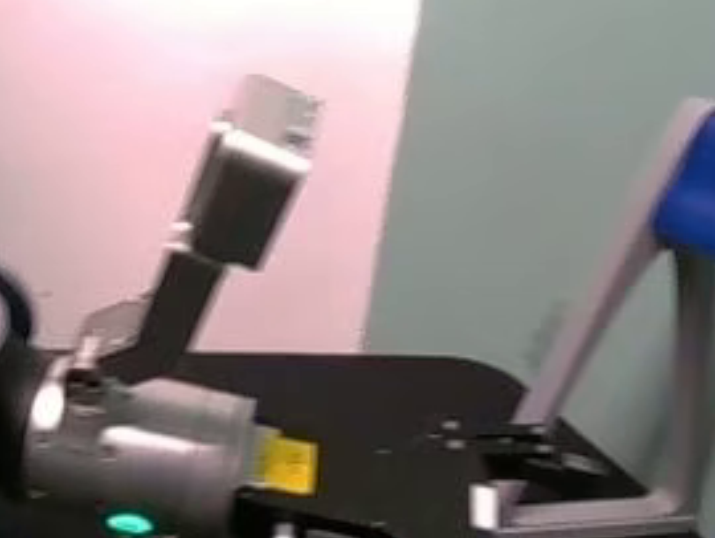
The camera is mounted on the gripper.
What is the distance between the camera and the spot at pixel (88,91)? I'd estimate 1.028 metres.
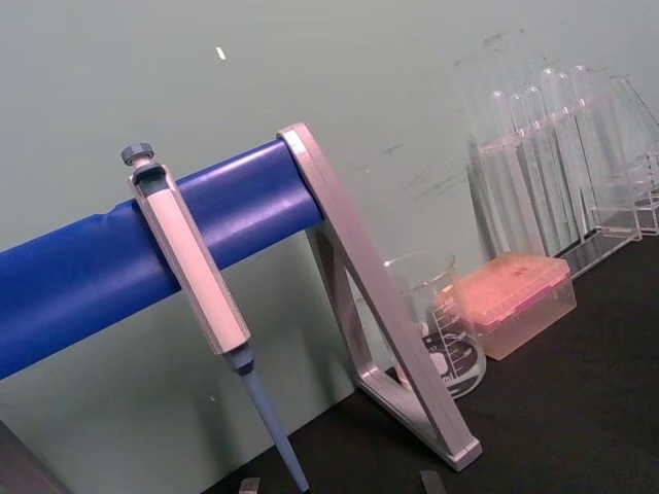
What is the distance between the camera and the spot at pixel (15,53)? I'd estimate 0.294 metres.
